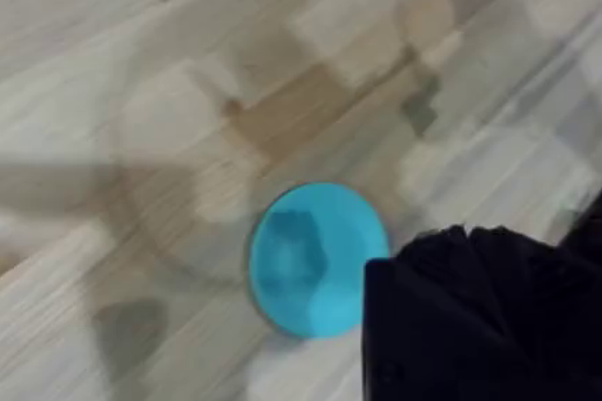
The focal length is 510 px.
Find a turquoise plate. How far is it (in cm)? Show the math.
Location: (319, 236)
Edges: (285, 329), (344, 187)
Apparent size = √((344 - 285)² + (329 - 187)²) = 154 px
True size ≈ 11.5 cm
Distance = focal length × true size / apparent size = 510 × 11.5 / 154 = 38.1 cm
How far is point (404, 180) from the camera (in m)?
0.435
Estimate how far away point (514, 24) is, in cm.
51.3
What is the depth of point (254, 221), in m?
0.367
